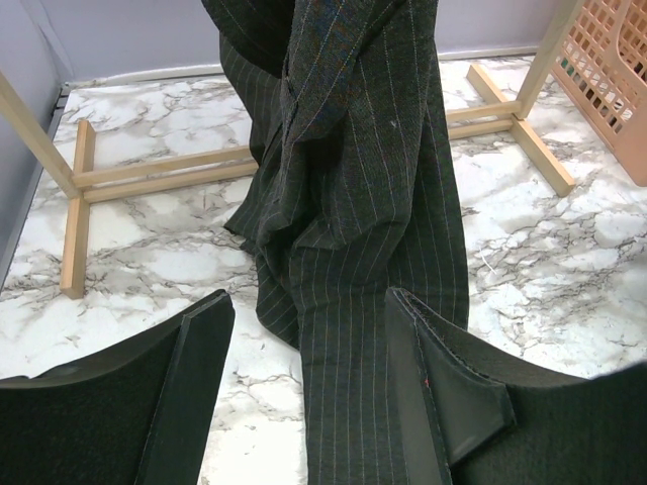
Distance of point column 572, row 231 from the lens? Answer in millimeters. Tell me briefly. Relative to the camera, point column 572, row 231 sits at a depth of 476 mm.
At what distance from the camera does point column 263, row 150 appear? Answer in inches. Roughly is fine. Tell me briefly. Looking through the camera, point column 263, row 150 is about 19 in away.
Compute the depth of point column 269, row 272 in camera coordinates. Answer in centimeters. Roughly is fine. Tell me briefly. Seen from the camera, point column 269, row 272 lies at a depth of 36 cm.
